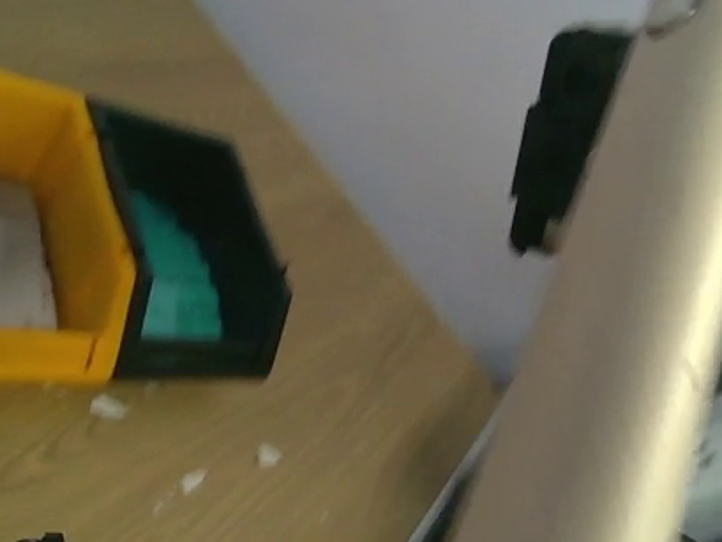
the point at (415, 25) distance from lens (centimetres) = 74.2
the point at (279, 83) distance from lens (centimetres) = 82.9
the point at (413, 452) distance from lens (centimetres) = 59.9
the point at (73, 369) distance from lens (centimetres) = 37.4
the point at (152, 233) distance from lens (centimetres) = 50.6
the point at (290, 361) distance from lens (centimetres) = 55.7
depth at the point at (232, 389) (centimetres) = 49.4
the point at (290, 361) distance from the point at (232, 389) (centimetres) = 7.3
